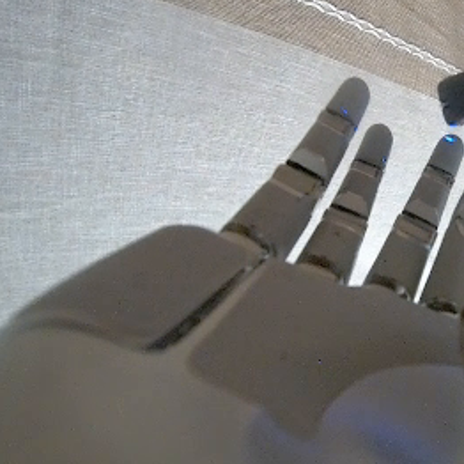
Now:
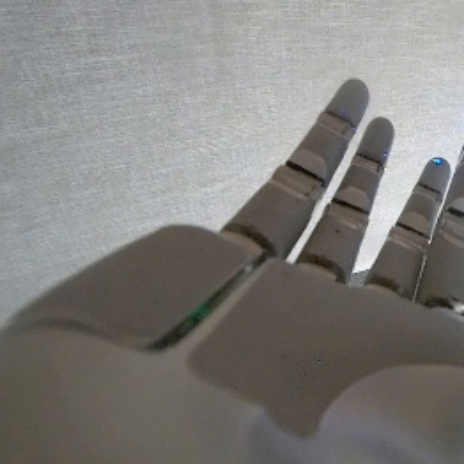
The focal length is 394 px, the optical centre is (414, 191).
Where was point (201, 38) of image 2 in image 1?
[38, 39]
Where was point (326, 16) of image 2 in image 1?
[204, 58]
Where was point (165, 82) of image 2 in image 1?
out of view
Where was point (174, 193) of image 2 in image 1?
out of view
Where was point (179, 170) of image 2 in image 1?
out of view
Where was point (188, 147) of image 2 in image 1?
out of view
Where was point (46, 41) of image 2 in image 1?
out of view
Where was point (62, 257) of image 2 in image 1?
out of view
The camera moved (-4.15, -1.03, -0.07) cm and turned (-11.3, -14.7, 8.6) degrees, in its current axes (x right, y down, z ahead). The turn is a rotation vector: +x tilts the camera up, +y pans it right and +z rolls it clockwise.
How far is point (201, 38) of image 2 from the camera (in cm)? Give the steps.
In image 1: (38, 39)
Lens distortion: small, but non-square pixels can throw off triangulation
Depth by eye ≈ 40.0 cm
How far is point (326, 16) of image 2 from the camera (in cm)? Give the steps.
In image 1: (204, 58)
Lens distortion: small, but non-square pixels can throw off triangulation
Depth by eye ≈ 44.6 cm
